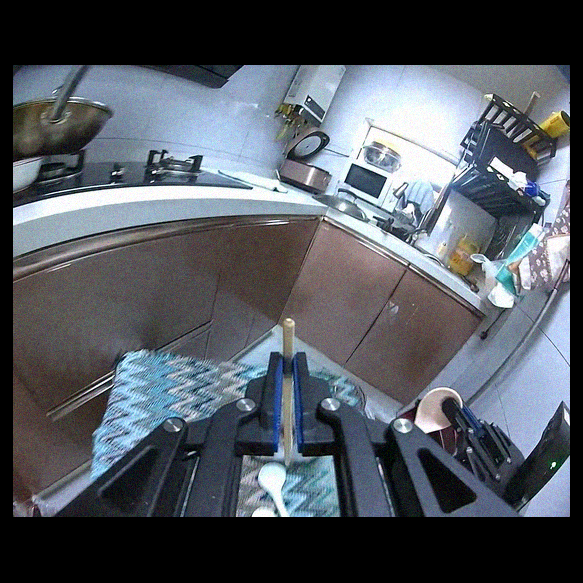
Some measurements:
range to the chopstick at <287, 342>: 12.0 centimeters.
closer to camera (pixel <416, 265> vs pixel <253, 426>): Pixel <253, 426>.
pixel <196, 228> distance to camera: 44.4 centimeters.
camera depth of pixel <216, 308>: 68.6 centimeters.
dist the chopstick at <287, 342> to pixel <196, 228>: 40.8 centimeters.
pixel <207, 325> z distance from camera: 69.1 centimeters.
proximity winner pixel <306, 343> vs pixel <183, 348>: Pixel <183, 348>.
